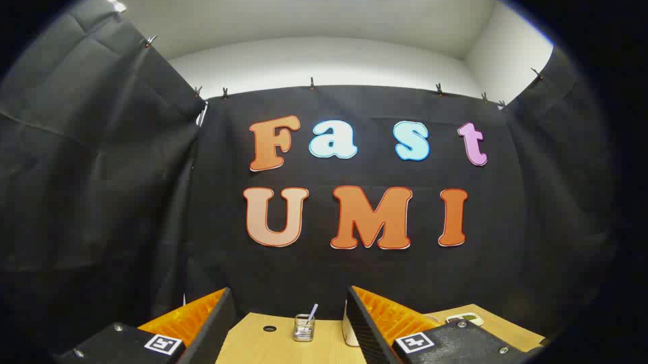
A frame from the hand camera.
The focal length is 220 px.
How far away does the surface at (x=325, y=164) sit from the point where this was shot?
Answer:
1041mm
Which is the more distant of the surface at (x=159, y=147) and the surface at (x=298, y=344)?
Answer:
The surface at (x=159, y=147)
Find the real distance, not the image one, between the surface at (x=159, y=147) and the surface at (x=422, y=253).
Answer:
1296mm
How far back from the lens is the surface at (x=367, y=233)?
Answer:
935mm
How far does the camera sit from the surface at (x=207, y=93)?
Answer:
1336mm
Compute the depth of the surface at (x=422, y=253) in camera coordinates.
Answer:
913mm
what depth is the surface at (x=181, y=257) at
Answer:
829mm
